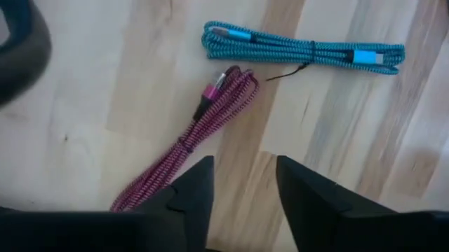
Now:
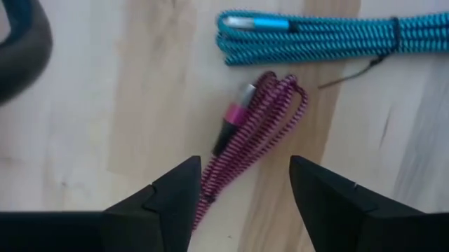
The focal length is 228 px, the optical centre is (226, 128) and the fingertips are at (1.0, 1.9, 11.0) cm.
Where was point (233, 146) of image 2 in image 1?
[208, 114]
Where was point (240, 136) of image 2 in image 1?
[214, 108]
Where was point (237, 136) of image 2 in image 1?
[211, 107]
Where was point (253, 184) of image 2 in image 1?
[219, 140]
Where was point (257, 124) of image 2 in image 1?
[226, 100]
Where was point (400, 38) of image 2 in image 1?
[314, 54]
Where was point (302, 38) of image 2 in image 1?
[258, 46]
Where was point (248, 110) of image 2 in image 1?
[219, 90]
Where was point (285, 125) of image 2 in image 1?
[243, 102]
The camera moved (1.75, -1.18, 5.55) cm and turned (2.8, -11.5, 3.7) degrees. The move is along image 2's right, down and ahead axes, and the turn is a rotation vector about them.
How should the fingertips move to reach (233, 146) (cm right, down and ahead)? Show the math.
In image 1: (208, 114)
Lens distortion: small
Without the rotation = (208, 114) rotated by (-2.8, 11.5, -3.7) degrees = (253, 125)
Parallax in y = 125 − 146 = -21 px
Pixels from centre = 125 − 128 = -3 px
Depth = (focal length × move down − pixels from centre × move ahead) / parallax = (228 × (-1.18) − (-3) × 5.55) / (-21) = (-269.04 − (-16.65)) / (-21) = -252.39 / (-21) = 12.0 cm
Right of the camera = (x − centre x) × depth / focal length = (233 − 226) × 12.0 / 228 = 0.4 cm
Down from the camera = (y − centre y) × depth / focal length = (146 − 128) × 12.0 / 228 = 0.9 cm
From the fingertips = (right, down, depth) − fingertips = (0.4, 0.9, 12.0) − (1.0, 1.9, 11.0) = (-0.6, -1.0, 1.0) cm
Between the fingers? maybe
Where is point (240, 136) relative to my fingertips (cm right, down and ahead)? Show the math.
In image 1: (214, 108)
Lens distortion: small
Without the rotation = (214, 108) rotated by (-2.8, 11.5, -3.7) degrees = (259, 118)
Parallax in x = 259 − 240 = 19 px
Pixels from centre = 259 − 226 = 33 px
Depth = (focal length × move right − pixels from centre × move ahead) / parallax = (228 × 1.75 − 33 × 5.55) / 19 = (399 − 183.15) / 19 = 215.85 / 19 = 11.4 cm
Right of the camera = (x − centre x) × depth / focal length = (240 − 226) × 11.4 / 228 = 0.7 cm
Down from the camera = (y − centre y) × depth / focal length = (136 − 128) × 11.4 / 228 = 0.4 cm
From the fingertips = (right, down, depth) − fingertips = (0.7, 0.4, 11.4) − (1.0, 1.9, 11.0) = (-0.3, -1.5, 0.4) cm
Between the fingers? maybe
